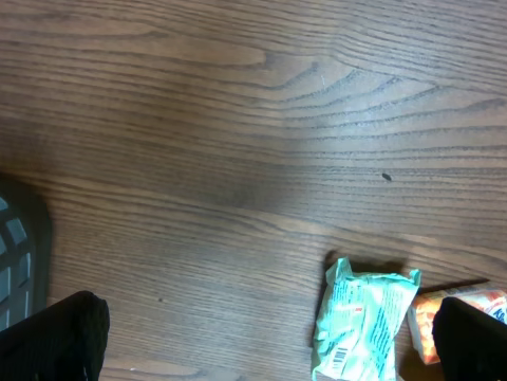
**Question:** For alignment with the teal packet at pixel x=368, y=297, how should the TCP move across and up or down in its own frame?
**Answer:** right: 78 millimeters, down: 118 millimeters

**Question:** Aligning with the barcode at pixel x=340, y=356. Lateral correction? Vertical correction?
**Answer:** right: 62 millimeters, down: 177 millimeters

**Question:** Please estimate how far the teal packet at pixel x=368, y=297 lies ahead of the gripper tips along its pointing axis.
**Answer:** 131 millimeters

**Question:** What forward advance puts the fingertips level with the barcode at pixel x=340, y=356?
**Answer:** 126 millimeters

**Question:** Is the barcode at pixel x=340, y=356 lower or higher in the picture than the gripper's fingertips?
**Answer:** lower

